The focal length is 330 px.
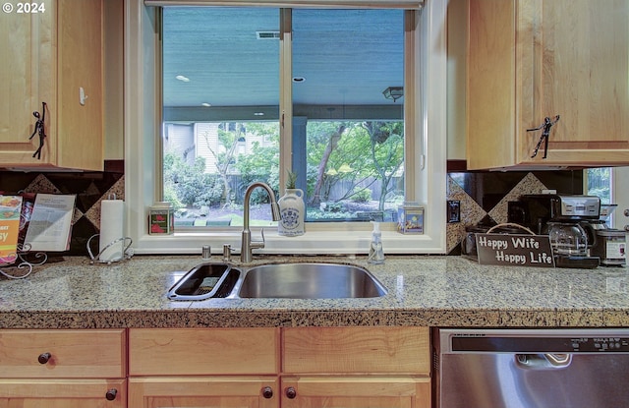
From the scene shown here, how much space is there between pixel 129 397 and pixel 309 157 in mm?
1240

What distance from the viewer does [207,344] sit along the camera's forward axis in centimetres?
90

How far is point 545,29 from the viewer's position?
1183 mm

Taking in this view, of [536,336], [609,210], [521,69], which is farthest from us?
[609,210]

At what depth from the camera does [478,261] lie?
1396 mm

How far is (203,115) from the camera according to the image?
1768 millimetres

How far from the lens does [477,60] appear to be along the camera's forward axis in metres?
1.45

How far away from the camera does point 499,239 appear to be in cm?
136

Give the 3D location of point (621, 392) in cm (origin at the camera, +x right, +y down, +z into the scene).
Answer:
(80, 49, 87)

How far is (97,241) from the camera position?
5.06 feet

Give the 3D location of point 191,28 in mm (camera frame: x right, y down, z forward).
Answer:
(-640, -913, 1737)

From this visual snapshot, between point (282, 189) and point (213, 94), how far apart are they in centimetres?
62

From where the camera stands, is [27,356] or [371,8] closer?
[27,356]

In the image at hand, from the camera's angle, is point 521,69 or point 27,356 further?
point 521,69

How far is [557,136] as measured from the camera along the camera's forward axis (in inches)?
46.9

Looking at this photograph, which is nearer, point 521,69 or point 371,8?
point 521,69

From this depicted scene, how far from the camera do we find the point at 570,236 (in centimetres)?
136

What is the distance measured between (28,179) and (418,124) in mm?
1855

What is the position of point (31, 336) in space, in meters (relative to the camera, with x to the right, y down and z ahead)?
(-0.75, 0.35, 0.89)

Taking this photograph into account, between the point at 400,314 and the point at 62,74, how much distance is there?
4.57 ft

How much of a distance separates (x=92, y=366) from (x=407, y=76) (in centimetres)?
176

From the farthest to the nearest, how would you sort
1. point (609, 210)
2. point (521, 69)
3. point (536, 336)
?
1. point (609, 210)
2. point (521, 69)
3. point (536, 336)

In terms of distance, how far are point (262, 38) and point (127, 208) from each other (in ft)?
3.55
